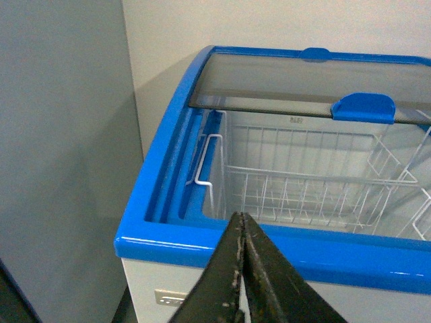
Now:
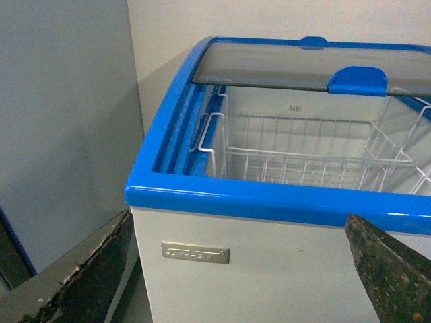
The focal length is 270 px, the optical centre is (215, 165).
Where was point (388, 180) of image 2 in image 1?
[392, 197]
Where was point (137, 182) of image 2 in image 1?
[127, 232]
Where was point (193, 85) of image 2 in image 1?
[191, 109]
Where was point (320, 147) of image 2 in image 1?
[321, 159]
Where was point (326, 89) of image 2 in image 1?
[331, 115]
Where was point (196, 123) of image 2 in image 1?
[193, 149]
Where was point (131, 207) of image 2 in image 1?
[122, 258]
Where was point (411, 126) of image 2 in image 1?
[417, 145]
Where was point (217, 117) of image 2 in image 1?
[216, 139]
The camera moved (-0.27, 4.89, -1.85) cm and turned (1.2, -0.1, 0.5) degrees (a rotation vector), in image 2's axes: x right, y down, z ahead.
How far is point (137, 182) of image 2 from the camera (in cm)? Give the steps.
In image 1: (127, 232)
Lens distortion: small
With the camera's turn undone = (127, 232) rotated by (-1.2, 0.1, -0.5) degrees = (128, 239)
Disparity in y = 239 − 182 = 57 px
Pixels from centre = 239 − 165 = 74 px
Depth = (focal length × move down − pixels from centre × move ahead) ÷ disparity = (270 × 4.89 − 74 × (-1.85)) ÷ 57 = (1320.3 − (-136.9)) ÷ 57 = 1457.2 ÷ 57 = 25.6 cm
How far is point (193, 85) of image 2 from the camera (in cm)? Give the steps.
In image 1: (191, 109)
Lens distortion: small
With the camera's turn undone = (191, 109) rotated by (-1.2, 0.1, -0.5) degrees = (191, 115)
Disparity in y = 115 − 85 = 30 px
Pixels from centre = 115 − 165 = -50 px
Depth = (focal length × move down − pixels from centre × move ahead) ÷ disparity = (270 × 4.89 − (-50) × (-1.85)) ÷ 30 = (1320.3 − 92.5) ÷ 30 = 1227.8 ÷ 30 = 40.9 cm
